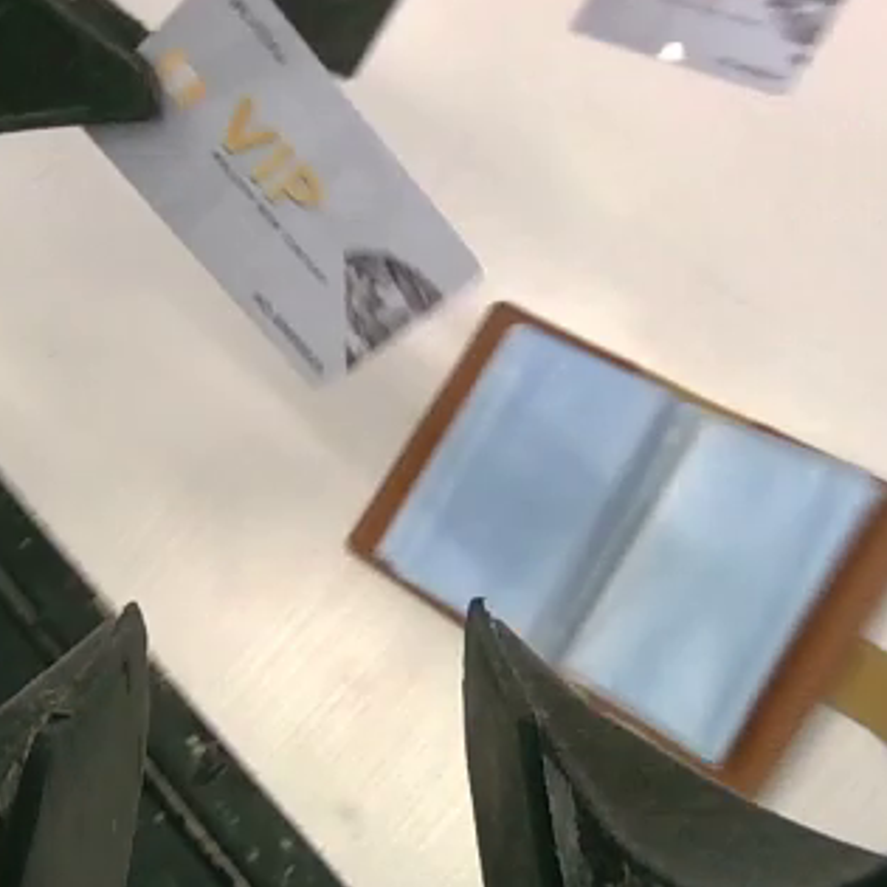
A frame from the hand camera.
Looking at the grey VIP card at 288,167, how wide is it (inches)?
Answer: 2.0
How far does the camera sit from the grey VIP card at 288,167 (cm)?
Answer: 24.2
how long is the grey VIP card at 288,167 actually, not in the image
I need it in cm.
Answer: 8.3
